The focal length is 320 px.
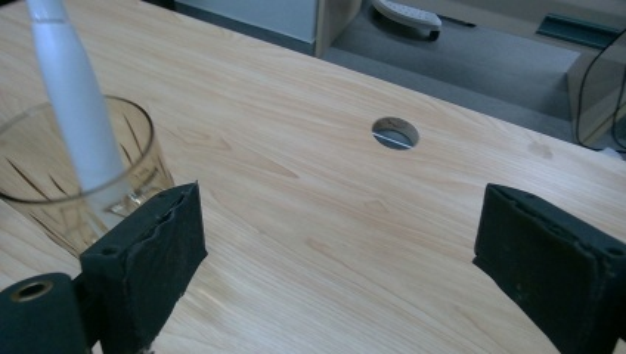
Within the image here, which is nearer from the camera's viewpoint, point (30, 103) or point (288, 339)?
point (288, 339)

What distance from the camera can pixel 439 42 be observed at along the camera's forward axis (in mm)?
1665

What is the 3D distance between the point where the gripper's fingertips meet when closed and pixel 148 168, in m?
0.110

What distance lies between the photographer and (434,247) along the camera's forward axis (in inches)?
10.08

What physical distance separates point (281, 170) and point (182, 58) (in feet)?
0.711

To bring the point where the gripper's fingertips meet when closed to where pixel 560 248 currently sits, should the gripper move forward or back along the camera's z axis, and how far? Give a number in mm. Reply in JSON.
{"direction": "back", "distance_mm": 47}

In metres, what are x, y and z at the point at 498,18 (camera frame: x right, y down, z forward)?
(0.638, -0.545, 1.094)

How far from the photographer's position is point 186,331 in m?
0.204

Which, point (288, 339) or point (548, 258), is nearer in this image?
point (548, 258)

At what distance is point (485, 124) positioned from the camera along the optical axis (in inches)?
14.08

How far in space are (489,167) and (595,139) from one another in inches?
50.09

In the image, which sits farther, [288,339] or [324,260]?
[324,260]

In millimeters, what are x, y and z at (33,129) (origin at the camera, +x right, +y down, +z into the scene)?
(-155, -26, 176)

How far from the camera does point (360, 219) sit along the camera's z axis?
267mm

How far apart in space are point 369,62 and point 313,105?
1.247m

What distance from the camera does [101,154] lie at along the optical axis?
0.592 ft

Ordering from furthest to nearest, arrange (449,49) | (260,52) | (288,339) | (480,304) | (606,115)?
(449,49), (606,115), (260,52), (480,304), (288,339)

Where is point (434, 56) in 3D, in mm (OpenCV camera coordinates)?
(601, -590, 1570)

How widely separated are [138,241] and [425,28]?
1.827 m

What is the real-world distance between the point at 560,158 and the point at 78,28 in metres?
0.598

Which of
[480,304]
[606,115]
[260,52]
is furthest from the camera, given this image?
[606,115]

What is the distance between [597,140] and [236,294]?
1.521 meters

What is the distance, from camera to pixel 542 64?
1.617 metres

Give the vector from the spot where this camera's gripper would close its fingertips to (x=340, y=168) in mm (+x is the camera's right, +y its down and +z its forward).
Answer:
(17, -14, 187)

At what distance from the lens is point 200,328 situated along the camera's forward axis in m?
0.206

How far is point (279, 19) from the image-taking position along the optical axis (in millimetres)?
1422

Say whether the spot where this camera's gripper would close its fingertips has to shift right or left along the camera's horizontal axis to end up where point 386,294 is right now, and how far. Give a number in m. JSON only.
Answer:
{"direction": "right", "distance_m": 0.044}
